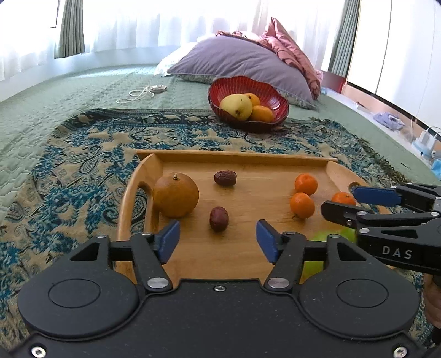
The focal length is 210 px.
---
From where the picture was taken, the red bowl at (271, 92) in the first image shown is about 55.1 cm away.
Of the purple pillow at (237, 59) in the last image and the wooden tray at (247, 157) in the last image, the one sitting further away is the purple pillow.
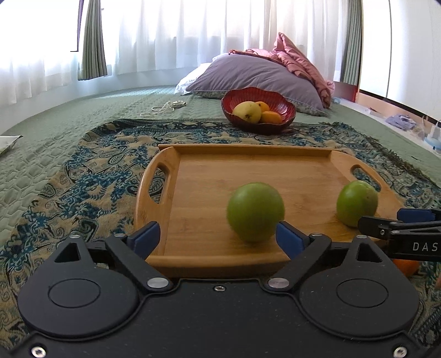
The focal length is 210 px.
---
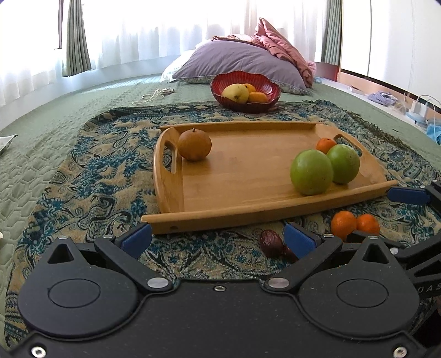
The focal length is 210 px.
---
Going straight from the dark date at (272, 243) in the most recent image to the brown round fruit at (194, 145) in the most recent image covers 17.9 cm.
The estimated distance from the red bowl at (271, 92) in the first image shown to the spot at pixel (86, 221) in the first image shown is 55.0 cm.
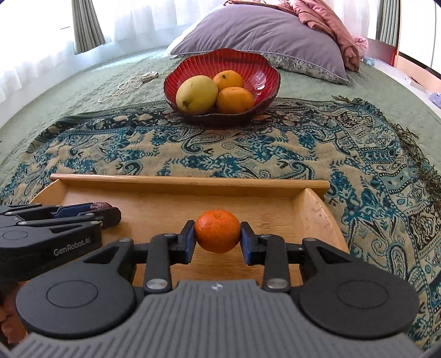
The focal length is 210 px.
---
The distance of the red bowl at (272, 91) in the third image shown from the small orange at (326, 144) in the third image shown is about 35.5 cm.
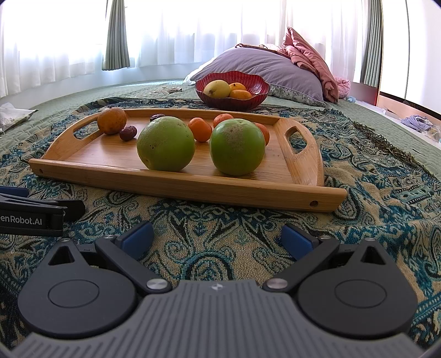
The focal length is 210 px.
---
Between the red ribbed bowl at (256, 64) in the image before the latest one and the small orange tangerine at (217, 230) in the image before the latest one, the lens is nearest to the small orange tangerine.
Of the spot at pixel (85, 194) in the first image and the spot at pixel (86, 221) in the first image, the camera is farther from the spot at pixel (85, 194) in the first image.
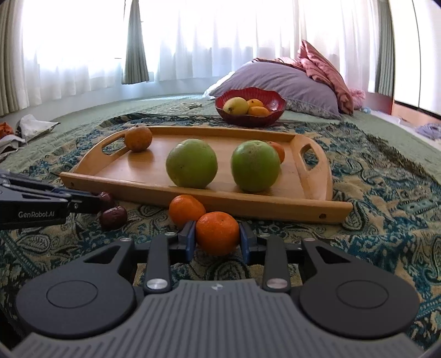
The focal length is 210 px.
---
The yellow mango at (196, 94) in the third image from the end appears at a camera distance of 31.3 cm.
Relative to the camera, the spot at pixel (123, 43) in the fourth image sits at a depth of 120.2 cm.
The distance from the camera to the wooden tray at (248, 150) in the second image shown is 37.6 cm.
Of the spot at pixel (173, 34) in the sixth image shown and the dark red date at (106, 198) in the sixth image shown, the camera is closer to the dark red date at (106, 198) in the sixth image shown.
